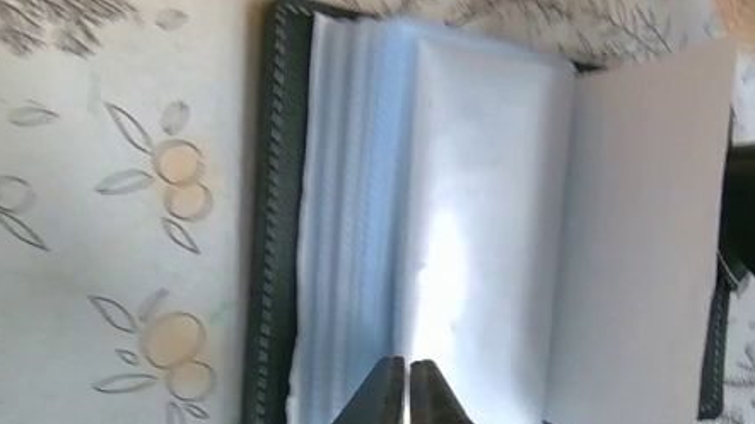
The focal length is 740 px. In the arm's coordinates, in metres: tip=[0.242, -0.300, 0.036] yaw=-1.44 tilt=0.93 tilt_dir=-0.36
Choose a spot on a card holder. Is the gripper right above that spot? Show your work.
Card holder: at (280, 118)
Where the gripper would land: (341, 348)
Error right in the image: about -0.016 m
Error up in the image: about 0.053 m
Image right, in the arm's axes = (cos(yaw), sin(yaw)) = (cos(-1.44), sin(-1.44)) = (0.130, -0.991)
Image up, in the arm's axes = (-sin(yaw), cos(yaw)) = (0.991, 0.130)
Move = error right * image right + error up * image up = -0.016 * (0.130, -0.991) + 0.053 * (0.991, 0.130) = (0.050, 0.023) m
Target = tip + move = (0.242, -0.300) + (0.050, 0.023) = (0.292, -0.277) m
Distance to move = sqrt(0.050^2 + 0.023^2) = 0.055 m
Lined up (within 0.02 m)? 0.055 >= 0.02, so no
